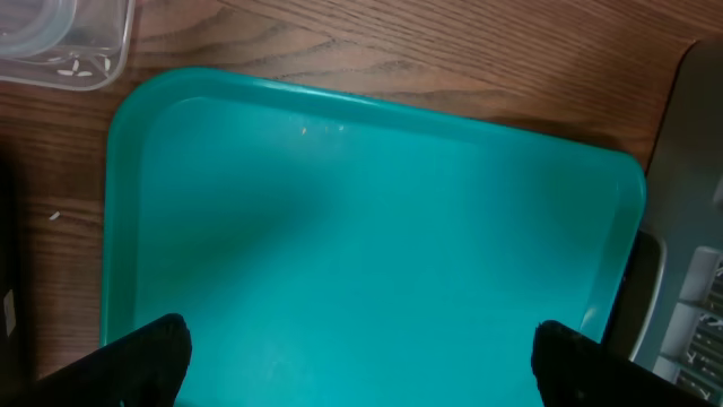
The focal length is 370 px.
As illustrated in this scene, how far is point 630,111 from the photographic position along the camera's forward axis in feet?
1.040

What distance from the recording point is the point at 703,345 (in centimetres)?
29.6

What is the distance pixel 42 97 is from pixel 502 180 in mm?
295

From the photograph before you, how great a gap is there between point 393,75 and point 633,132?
0.772 feet

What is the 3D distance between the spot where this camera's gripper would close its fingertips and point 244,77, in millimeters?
165

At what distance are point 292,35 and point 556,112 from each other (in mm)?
212

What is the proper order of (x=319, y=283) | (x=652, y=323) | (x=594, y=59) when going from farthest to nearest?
(x=652, y=323) > (x=594, y=59) > (x=319, y=283)

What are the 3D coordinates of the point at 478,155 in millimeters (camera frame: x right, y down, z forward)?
(87, -37, 276)

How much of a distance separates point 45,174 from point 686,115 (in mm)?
470

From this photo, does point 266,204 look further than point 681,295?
No

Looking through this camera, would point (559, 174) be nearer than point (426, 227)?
No

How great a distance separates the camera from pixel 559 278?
33.3 cm

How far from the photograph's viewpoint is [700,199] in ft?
0.986

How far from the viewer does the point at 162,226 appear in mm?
219

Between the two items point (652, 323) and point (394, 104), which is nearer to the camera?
point (394, 104)

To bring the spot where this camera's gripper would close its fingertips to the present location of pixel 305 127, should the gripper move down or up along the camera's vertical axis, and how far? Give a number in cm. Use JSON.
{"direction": "up", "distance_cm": 8.3}

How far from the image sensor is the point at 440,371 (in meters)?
0.313

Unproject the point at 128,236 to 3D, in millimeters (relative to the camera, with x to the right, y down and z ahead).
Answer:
(-135, 19, 210)

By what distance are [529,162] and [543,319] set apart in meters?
0.152

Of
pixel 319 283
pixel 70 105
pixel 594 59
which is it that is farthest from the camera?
pixel 594 59

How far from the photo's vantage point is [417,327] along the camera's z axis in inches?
11.61

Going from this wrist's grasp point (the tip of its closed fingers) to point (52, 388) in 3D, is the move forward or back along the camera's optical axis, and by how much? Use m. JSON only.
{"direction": "back", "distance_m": 0.038}

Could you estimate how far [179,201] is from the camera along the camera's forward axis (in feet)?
0.718

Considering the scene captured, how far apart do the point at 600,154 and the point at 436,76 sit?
0.531 feet

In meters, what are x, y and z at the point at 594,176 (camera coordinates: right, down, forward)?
(0.201, -0.024, 0.316)

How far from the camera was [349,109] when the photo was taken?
23.2cm

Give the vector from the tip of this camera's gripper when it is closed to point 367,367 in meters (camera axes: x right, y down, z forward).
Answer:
(0.005, 0.095, 0.194)
